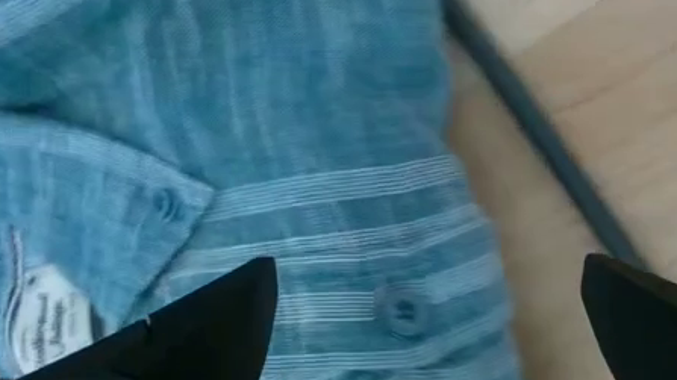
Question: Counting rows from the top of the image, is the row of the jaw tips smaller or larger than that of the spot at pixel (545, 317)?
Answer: smaller

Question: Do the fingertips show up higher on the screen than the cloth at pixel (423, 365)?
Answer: yes

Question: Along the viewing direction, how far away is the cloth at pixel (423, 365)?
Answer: around 13.1 cm

